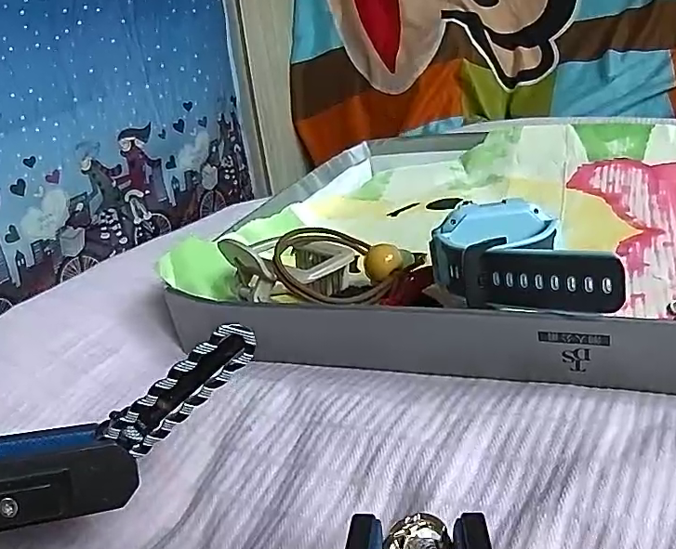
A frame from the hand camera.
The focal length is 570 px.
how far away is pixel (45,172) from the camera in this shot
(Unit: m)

0.881 m

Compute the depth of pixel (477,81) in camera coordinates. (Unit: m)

1.271 m

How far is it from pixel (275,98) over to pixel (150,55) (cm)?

46.0 cm

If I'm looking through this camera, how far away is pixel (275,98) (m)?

1.457 m

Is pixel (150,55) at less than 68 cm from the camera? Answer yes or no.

No

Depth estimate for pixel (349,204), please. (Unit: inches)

15.8 in

